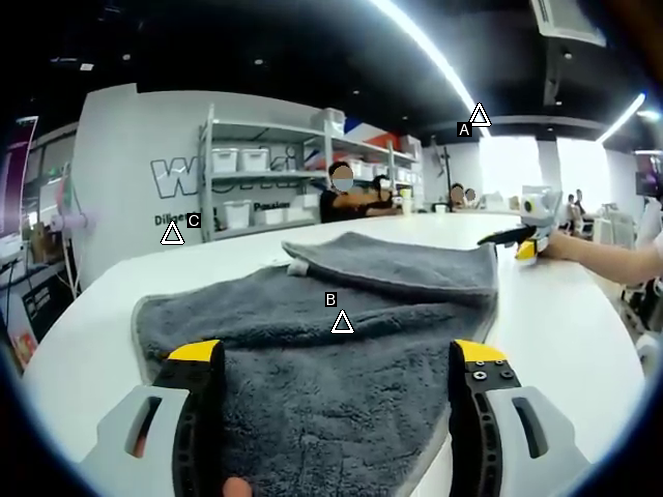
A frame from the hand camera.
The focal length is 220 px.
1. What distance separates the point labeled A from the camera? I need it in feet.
Somewhere near 9.5 ft.
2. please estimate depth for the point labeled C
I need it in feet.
That's 6.6 ft.
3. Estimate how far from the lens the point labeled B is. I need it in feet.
Its depth is about 0.5 ft.
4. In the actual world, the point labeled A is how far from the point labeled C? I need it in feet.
Close to 17.0 ft.
